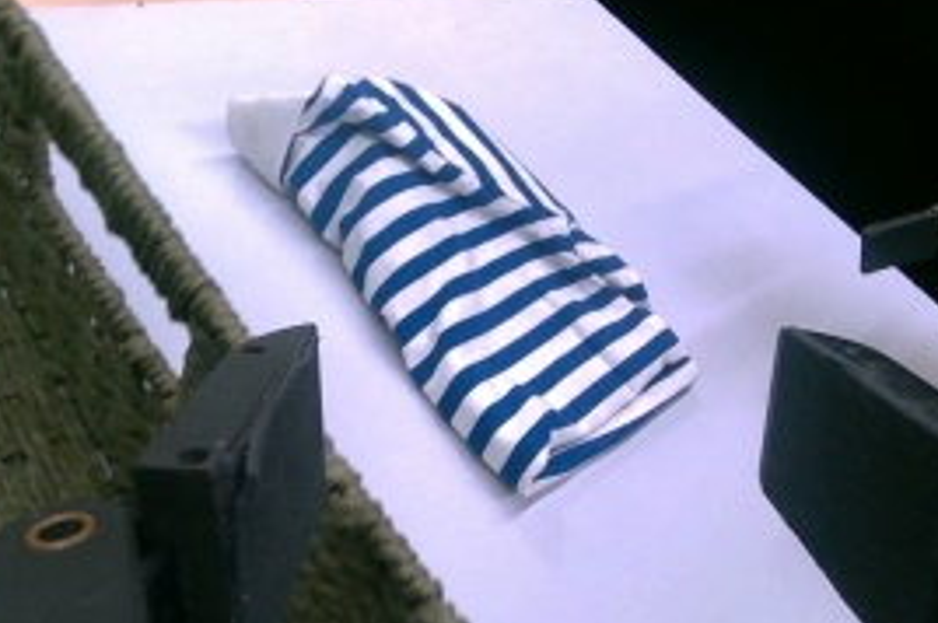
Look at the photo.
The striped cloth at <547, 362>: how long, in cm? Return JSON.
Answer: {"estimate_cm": 20.4}
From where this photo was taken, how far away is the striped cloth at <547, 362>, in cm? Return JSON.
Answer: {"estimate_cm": 34.4}
